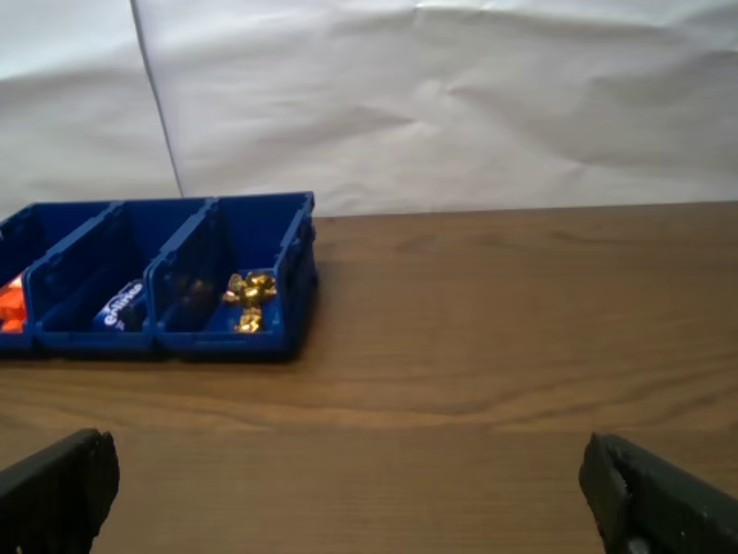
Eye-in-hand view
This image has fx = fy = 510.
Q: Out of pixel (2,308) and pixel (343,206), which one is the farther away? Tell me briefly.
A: Between pixel (2,308) and pixel (343,206), the object deeper in the scene is pixel (343,206).
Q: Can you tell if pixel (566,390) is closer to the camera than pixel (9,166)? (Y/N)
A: Y
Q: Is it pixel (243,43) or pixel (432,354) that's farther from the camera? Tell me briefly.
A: Between pixel (243,43) and pixel (432,354), the one lying at greater depth is pixel (243,43).
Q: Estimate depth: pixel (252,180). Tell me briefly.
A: From the viewpoint of this photo, pixel (252,180) is 59.1 cm away.
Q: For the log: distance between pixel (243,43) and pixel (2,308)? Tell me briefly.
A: The straight-line distance between pixel (243,43) and pixel (2,308) is 33.7 cm.
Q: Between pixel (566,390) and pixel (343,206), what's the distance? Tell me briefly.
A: Taking depth into account, pixel (566,390) and pixel (343,206) are 34.7 cm apart.
